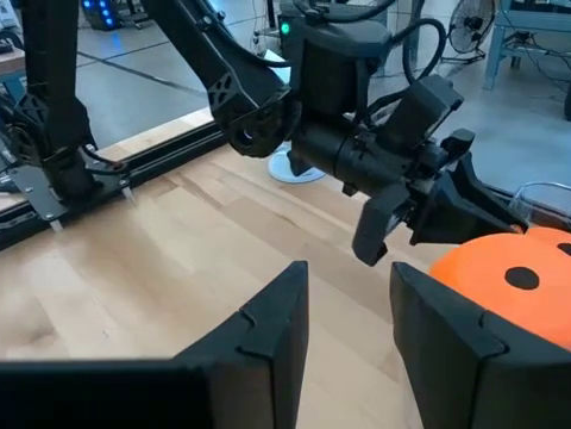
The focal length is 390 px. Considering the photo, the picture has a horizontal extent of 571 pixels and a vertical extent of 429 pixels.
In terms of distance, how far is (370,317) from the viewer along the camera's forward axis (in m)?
0.39

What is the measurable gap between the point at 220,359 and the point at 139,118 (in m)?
3.27

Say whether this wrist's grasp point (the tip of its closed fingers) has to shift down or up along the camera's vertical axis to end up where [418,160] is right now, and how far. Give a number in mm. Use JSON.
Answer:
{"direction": "up", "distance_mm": 62}

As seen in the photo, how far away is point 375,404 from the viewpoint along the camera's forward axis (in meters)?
0.32

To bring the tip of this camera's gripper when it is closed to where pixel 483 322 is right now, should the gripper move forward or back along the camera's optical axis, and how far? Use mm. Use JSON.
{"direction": "back", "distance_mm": 39}

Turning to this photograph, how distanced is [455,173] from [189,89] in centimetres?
343.9

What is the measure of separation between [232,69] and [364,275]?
257mm

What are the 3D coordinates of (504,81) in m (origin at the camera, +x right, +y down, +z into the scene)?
(1.809, -1.094, 3.020)

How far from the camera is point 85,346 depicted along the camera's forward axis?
1.351 feet

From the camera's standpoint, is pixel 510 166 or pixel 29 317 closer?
pixel 29 317

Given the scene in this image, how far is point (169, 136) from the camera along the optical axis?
77.1cm

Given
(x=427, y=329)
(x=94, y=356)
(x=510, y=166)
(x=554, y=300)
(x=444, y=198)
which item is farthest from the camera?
(x=510, y=166)

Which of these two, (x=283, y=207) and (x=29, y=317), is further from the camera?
(x=283, y=207)

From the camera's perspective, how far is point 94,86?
3816 mm

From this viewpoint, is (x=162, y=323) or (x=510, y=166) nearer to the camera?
(x=162, y=323)

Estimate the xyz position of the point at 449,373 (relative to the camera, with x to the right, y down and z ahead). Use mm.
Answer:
(30, 30, 70)

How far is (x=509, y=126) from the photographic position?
244.0 cm

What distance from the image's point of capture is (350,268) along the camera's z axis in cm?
44.7

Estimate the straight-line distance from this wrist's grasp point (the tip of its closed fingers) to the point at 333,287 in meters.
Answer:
0.33

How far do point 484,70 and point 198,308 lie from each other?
3688 mm

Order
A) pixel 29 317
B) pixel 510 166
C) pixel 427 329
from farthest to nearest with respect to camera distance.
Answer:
1. pixel 510 166
2. pixel 29 317
3. pixel 427 329

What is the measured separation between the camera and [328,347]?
370 mm

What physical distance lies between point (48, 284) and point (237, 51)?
1.193 feet

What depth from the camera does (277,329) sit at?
0.220ft

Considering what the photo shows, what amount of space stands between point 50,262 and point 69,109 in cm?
20.2

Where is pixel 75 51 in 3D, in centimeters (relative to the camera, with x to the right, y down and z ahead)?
(-26.1, -20.3, 50.3)

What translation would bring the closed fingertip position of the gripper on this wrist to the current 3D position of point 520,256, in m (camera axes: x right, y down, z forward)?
(0.115, 0.007, 0.103)
